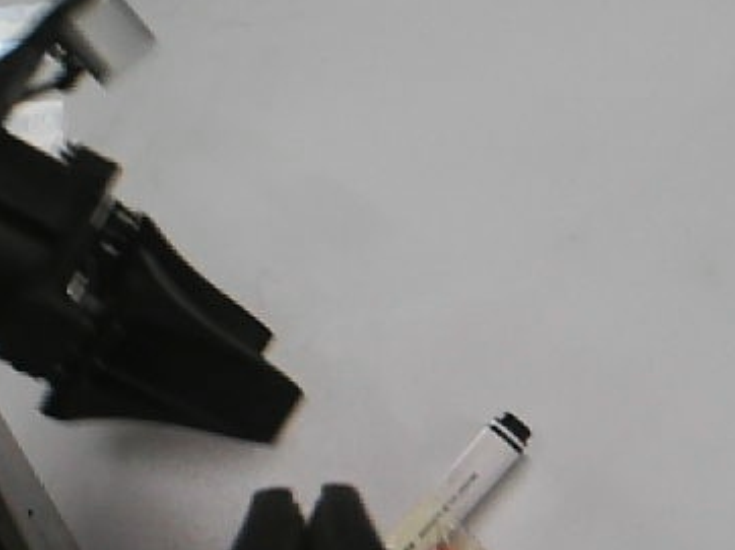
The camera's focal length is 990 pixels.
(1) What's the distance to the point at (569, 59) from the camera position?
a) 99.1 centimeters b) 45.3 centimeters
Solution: b)
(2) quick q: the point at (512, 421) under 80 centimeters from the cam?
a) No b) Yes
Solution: b)
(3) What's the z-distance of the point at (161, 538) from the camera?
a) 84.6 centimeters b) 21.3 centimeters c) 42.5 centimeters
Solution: c)
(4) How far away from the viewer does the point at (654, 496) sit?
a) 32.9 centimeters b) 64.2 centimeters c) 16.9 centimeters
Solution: a)
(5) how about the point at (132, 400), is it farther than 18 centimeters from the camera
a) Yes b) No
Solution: a)
